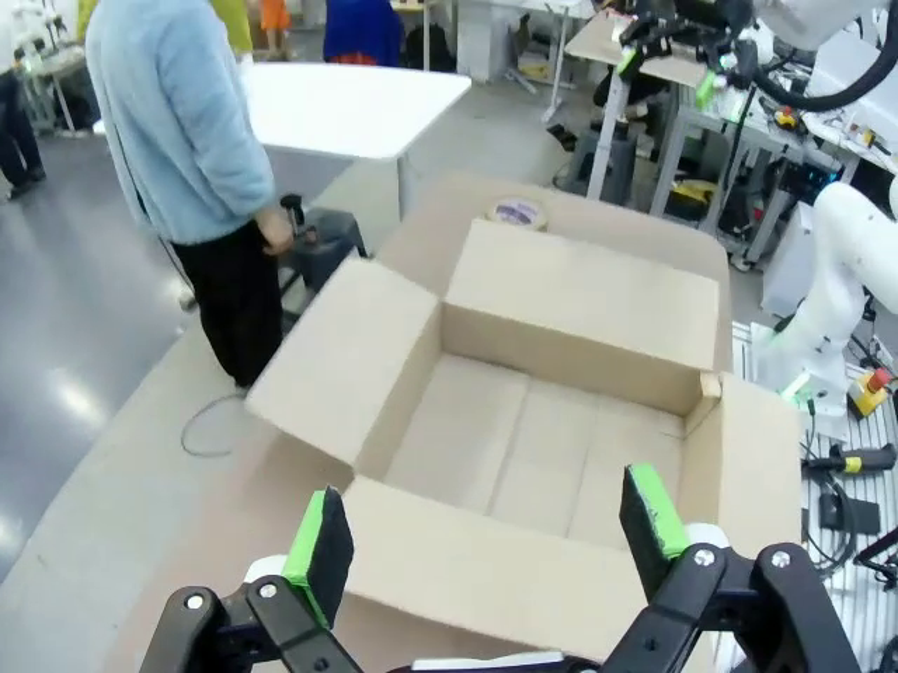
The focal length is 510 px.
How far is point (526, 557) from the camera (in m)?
0.415
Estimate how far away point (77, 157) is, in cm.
300.9
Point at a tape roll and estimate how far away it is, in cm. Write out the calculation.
Pixel: (512, 211)
Edges: (492, 206), (547, 219)
Span in the image = sqrt((547 - 492)**2 + (219 - 206)**2) = 57 px
Real span ~ 9.7 cm
Distance = focal length * real span / span in the image = 510 * 9.7 / 57 = 86.8 cm
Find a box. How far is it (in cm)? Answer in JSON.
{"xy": [487, 410], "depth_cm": 63.3}
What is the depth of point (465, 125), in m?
3.153
